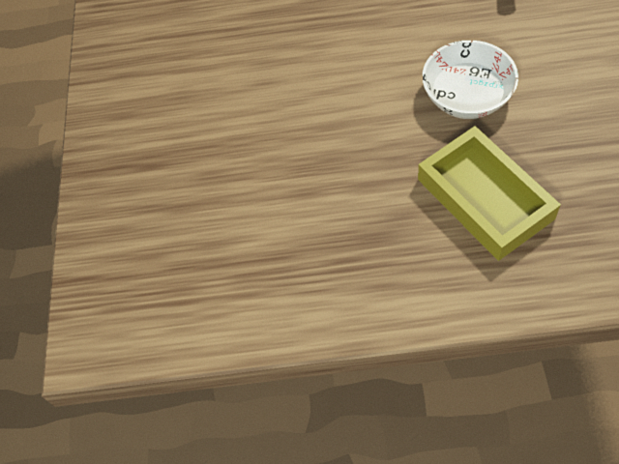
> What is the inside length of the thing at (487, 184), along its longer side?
8 centimetres
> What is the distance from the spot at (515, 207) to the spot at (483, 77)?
13 centimetres
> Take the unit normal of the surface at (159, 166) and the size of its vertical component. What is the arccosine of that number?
0°
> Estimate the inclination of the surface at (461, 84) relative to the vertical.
90°
